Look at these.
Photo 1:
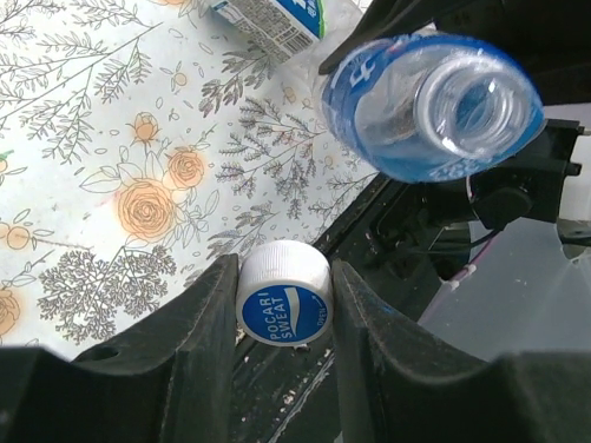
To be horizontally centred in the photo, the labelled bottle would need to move left.
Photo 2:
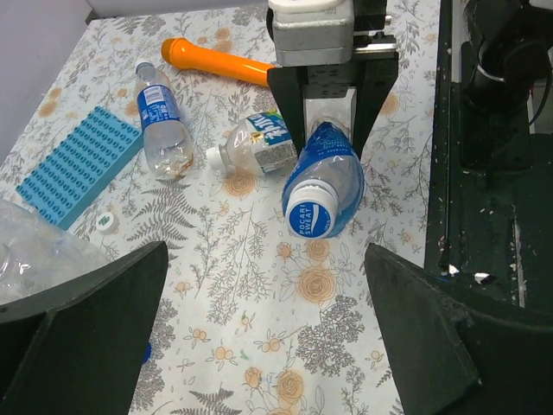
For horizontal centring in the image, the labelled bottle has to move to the right.
